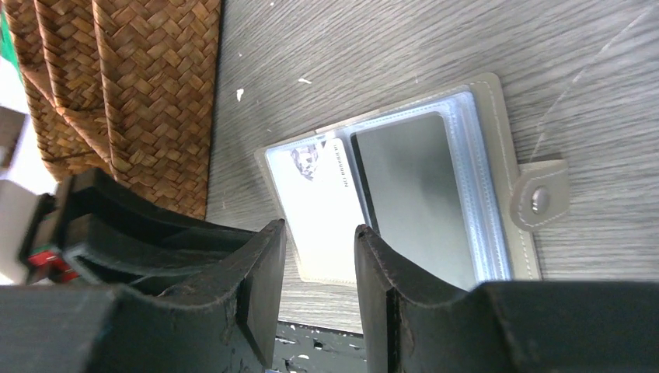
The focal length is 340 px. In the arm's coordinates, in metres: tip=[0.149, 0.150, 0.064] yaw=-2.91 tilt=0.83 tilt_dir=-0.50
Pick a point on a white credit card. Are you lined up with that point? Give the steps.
White credit card: pixel (309, 169)
Going straight down, the gripper lands at: (383, 194)
Error right in the picture ≈ -0.046 m
Error up in the picture ≈ 0.009 m
Picture right, in the arm's axes = (cos(yaw), sin(yaw)) = (cos(-2.91), sin(-2.91)) = (-0.973, -0.230)
Picture up, in the arm's axes = (-sin(yaw), cos(yaw)) = (0.230, -0.973)
Move = error right · picture right + error up · picture up = -0.046 · (-0.973, -0.230) + 0.009 · (0.230, -0.973) = (0.047, 0.002) m
Goal = tip + move = (0.149, 0.150) + (0.047, 0.002) = (0.196, 0.152) m
Distance to move = √(0.047² + 0.002²) = 0.047 m
Lined up (within 0.02 m)? 0.047 ≥ 0.02, so no
